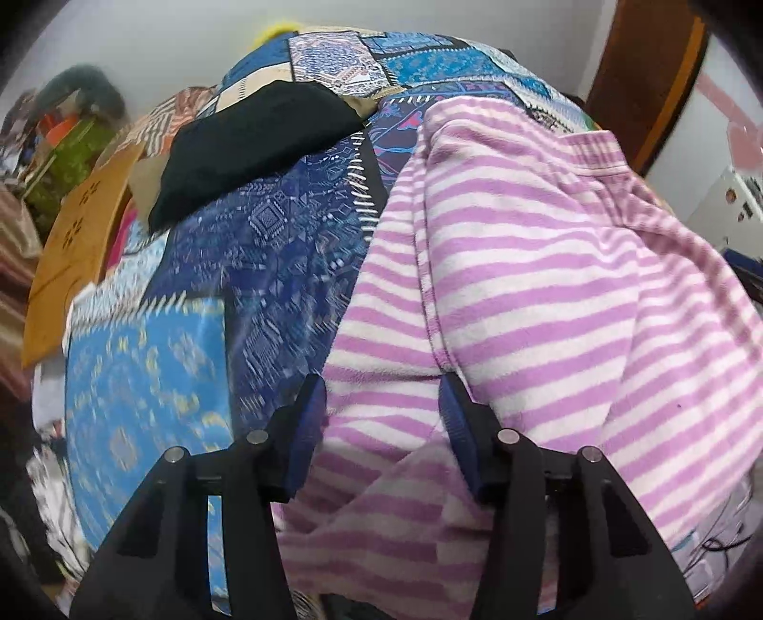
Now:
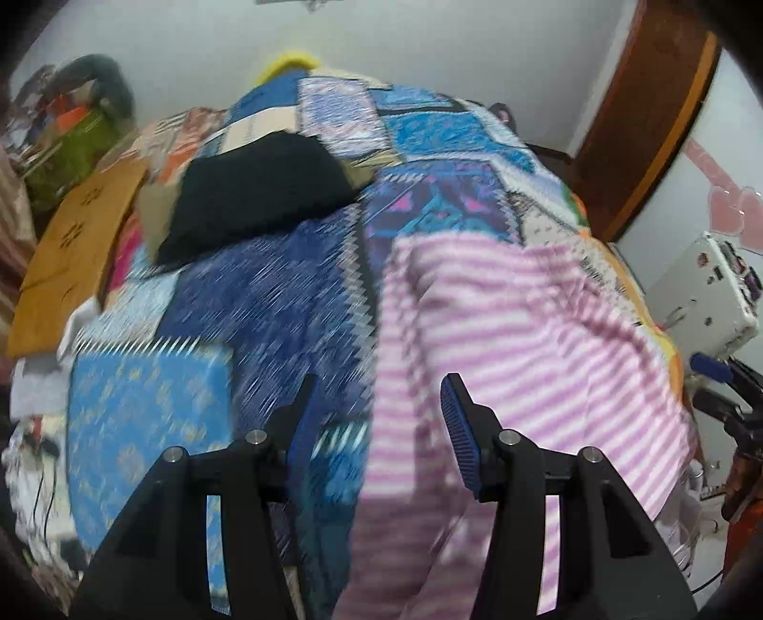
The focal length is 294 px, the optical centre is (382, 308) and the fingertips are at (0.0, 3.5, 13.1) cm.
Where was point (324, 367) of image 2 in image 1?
[336, 300]
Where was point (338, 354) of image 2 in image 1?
[350, 285]
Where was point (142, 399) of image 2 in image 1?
[130, 372]
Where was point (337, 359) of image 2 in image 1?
[349, 290]
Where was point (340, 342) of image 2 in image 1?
[351, 270]
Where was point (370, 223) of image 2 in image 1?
[380, 141]
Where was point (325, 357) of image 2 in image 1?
[336, 290]
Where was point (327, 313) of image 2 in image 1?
[336, 238]
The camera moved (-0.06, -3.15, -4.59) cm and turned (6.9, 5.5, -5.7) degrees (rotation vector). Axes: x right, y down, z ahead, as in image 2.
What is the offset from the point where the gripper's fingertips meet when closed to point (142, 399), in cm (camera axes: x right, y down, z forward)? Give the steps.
Match in image 1: (130, 372)
Lens distortion: large, but it has little effect on this depth
With the camera's turn undone = (130, 372) rotated by (-6.9, -5.5, 5.7) degrees = (59, 388)
Shift in x = 59 - 142 = -83 px
Pixels from centre = 59 - 382 = -323 px
Depth = (focal length * move right - pixels from centre * move ahead) / shift = (294 * (-0.06) - (-323) * (-4.59)) / (-83) = (-17.64 - 1482.57) / (-83) = -1500.21 / (-83) = 18.1 cm
Right of the camera ≈ -20.7 cm
Down from the camera ≈ 7.9 cm
From the fingertips = (right, down, depth) - fingertips = (-20.7, 7.9, 18.1) - (0.0, 3.5, 13.1) = (-20.7, 4.4, 5.0) cm
Would closing now pinch that exact spot? no
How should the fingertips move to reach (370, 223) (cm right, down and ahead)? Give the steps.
Match in image 1: (380, 141)
Lens distortion: too large to triangulate
Depth by eye ≈ 28.4 cm
Right of the camera ≈ -1.1 cm
Down from the camera ≈ -8.5 cm
From the fingertips = (right, down, depth) - fingertips = (-1.1, -8.5, 28.4) - (0.0, 3.5, 13.1) = (-1.1, -12.0, 15.3) cm
Would closing now pinch that exact spot? no
